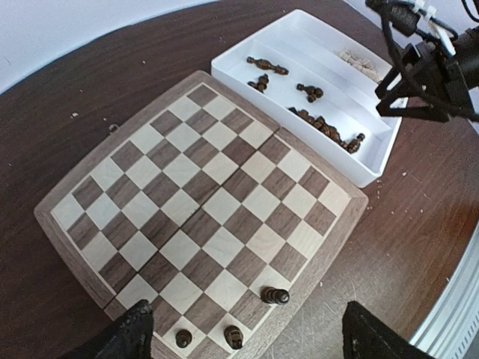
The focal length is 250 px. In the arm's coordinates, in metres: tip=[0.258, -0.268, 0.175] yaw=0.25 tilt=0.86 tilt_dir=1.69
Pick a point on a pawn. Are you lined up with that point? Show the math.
Pawn: pixel (272, 295)
Spot straight below the gripper: (227, 304)
Error right in the image ~ 0.035 m
Error up in the image ~ 0.009 m
Image right, in the arm's axes = (cos(yaw), sin(yaw)) = (cos(0.25), sin(0.25)) = (0.969, 0.247)
Image up, in the arm's axes = (-sin(yaw), cos(yaw)) = (-0.247, 0.969)
Move = error right * image right + error up * image up = 0.035 * (0.969, 0.247) + 0.009 * (-0.247, 0.969) = (0.032, 0.017) m
Goal = tip + move = (0.258, -0.268) + (0.032, 0.017) = (0.290, -0.251) m
Distance to move = sqrt(0.032**2 + 0.017**2) = 0.036 m
Lined up (within 0.02 m)? 0.036 >= 0.02, so no
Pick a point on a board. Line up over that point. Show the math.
Board: pixel (202, 207)
Spot straight below the gripper: (227, 304)
Error right in the image ~ -0.028 m
Error up in the image ~ 0.096 m
Image right, in the arm's axes = (cos(yaw), sin(yaw)) = (cos(0.25), sin(0.25)) = (0.969, 0.247)
Image up, in the arm's axes = (-sin(yaw), cos(yaw)) = (-0.247, 0.969)
Move = error right * image right + error up * image up = -0.028 * (0.969, 0.247) + 0.096 * (-0.247, 0.969) = (-0.051, 0.086) m
Goal = tip + move = (0.258, -0.268) + (-0.051, 0.086) = (0.207, -0.182) m
Distance to move = sqrt((-0.051)**2 + 0.086**2) = 0.100 m
Lined up before moving (within 0.02 m)? 0.100 >= 0.02, so no
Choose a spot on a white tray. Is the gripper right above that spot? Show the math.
White tray: pixel (298, 43)
Spot straight below the gripper: (227, 304)
Error right in the image ~ 0.110 m
Error up in the image ~ 0.412 m
Image right, in the arm's axes = (cos(yaw), sin(yaw)) = (cos(0.25), sin(0.25)) = (0.969, 0.247)
Image up, in the arm's axes = (-sin(yaw), cos(yaw)) = (-0.247, 0.969)
Move = error right * image right + error up * image up = 0.110 * (0.969, 0.247) + 0.412 * (-0.247, 0.969) = (0.005, 0.426) m
Goal = tip + move = (0.258, -0.268) + (0.005, 0.426) = (0.263, 0.158) m
Distance to move = sqrt(0.005**2 + 0.426**2) = 0.426 m
Lined up (within 0.02 m)? 0.426 >= 0.02, so no
